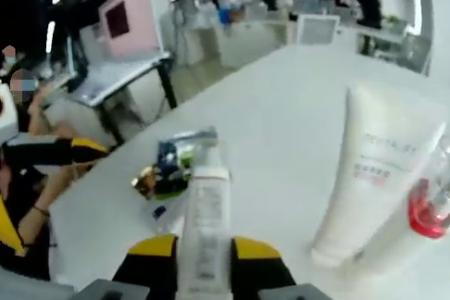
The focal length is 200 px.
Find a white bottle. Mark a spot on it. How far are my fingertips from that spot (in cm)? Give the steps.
Where the fingertips would meet: pixel (222, 226), depth ≈ 12.8 cm
White bottle: pixel (206, 216), depth ≈ 10.7 cm
Ahead = object depth - fingertip depth = 10.7 - 12.8 = -2.1 cm
Right of the fingertips ≈ -1.2 cm
Down from the fingertips ≈ -1.6 cm
Straight-line distance = √(ahead² + right² + down²) = √((-2.1)² + (-1.2)² + (-1.6)²) = 2.9 cm
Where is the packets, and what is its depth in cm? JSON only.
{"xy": [167, 172], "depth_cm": 31.8}
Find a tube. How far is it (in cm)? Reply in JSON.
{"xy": [374, 169], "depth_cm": 7.4}
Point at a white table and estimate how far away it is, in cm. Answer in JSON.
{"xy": [288, 101], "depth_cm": 42.2}
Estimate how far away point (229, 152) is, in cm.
33.1
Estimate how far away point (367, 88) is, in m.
0.402
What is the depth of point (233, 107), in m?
0.447
